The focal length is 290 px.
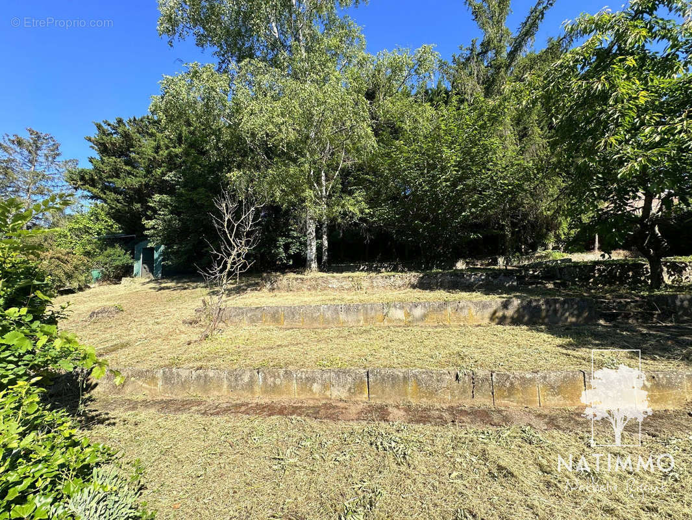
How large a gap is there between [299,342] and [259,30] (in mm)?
13096

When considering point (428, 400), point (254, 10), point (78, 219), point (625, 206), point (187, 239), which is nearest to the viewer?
point (428, 400)

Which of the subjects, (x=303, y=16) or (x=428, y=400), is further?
(x=303, y=16)

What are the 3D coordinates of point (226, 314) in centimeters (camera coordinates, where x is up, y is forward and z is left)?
(-117, 626, 254)

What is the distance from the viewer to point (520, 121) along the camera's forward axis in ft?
42.7

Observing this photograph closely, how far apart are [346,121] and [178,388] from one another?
850cm

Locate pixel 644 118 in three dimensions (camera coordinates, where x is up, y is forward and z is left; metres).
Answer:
(2.16, 4.49, -4.57)

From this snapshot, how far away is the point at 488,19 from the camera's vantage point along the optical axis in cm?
1548

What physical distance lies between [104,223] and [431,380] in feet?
75.7

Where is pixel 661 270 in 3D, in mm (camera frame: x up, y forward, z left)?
(-233, 6391, -6873)

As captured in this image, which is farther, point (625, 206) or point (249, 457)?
point (625, 206)

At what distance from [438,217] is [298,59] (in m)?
7.67

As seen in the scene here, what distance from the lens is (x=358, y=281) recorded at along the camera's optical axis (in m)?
8.70

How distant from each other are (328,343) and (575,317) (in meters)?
4.27

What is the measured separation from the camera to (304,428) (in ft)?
8.97

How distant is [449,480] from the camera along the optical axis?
2.03 metres

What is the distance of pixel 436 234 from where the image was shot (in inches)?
417

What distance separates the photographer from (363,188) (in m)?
11.8

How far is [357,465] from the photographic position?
2.22 meters

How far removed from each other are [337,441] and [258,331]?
134 inches

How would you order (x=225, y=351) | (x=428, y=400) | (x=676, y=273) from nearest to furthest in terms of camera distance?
(x=428, y=400) → (x=225, y=351) → (x=676, y=273)

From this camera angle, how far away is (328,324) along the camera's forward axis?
5.86m

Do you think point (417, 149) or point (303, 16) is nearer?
point (417, 149)
